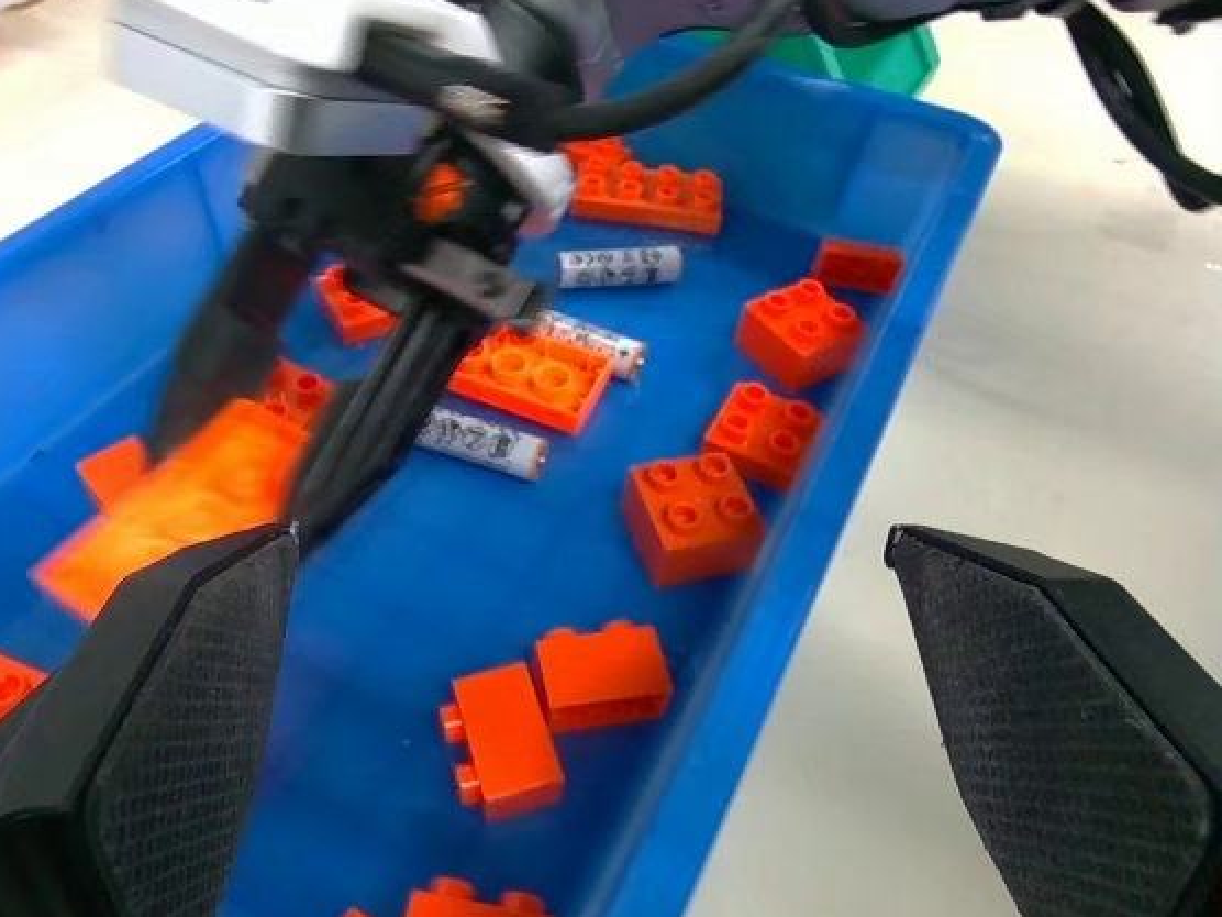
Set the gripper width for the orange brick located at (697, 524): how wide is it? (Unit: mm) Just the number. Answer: 33
